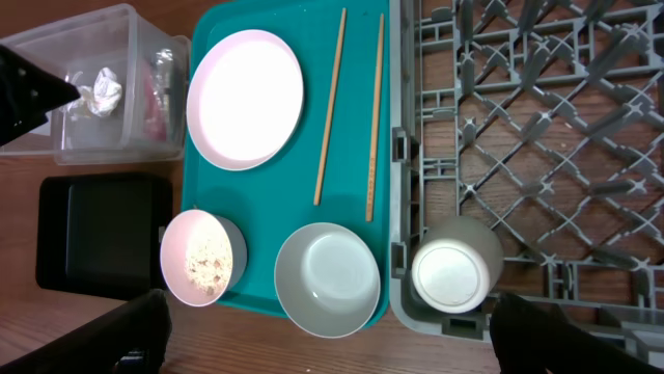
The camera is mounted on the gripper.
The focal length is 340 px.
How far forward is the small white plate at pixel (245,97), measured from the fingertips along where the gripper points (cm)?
39.2 cm
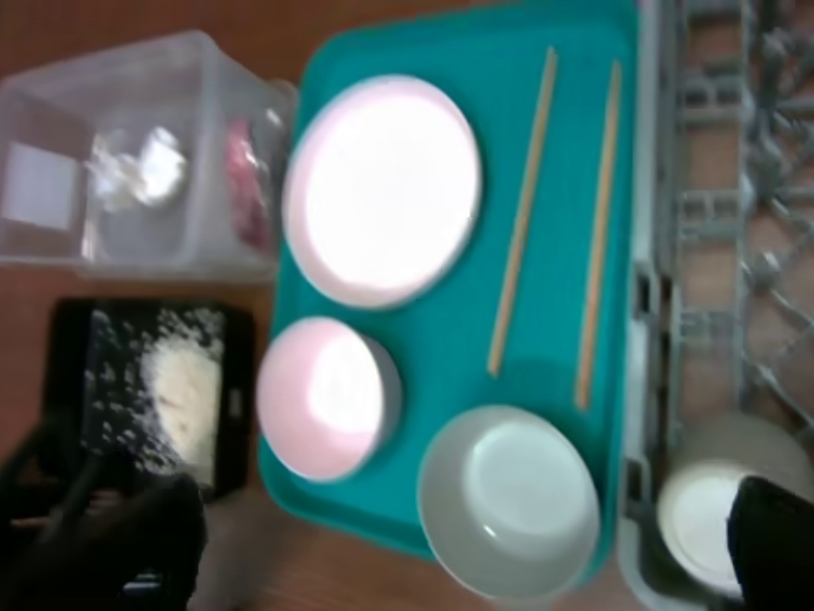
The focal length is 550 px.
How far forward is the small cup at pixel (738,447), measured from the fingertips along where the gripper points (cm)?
13.2 cm
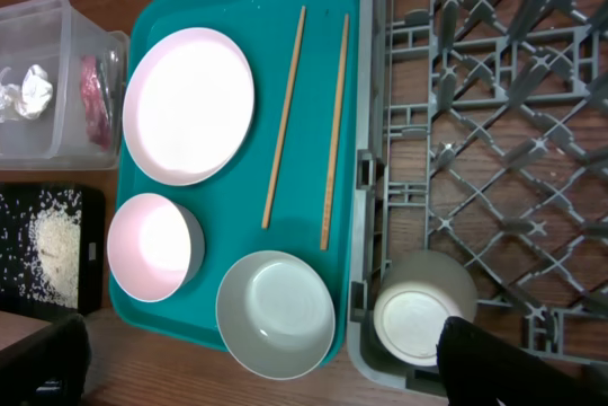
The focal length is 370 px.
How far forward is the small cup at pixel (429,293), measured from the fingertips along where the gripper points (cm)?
11.1 cm
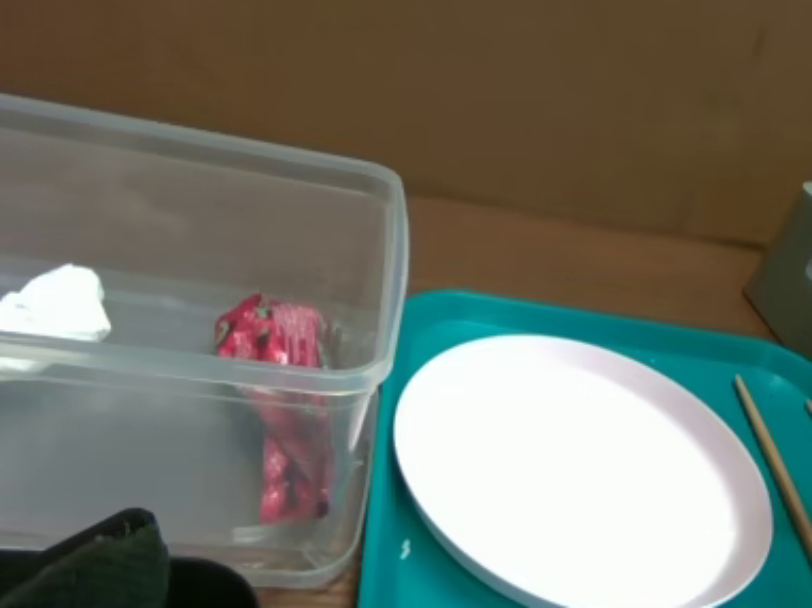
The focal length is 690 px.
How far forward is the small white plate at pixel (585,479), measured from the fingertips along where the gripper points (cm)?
19.9 cm
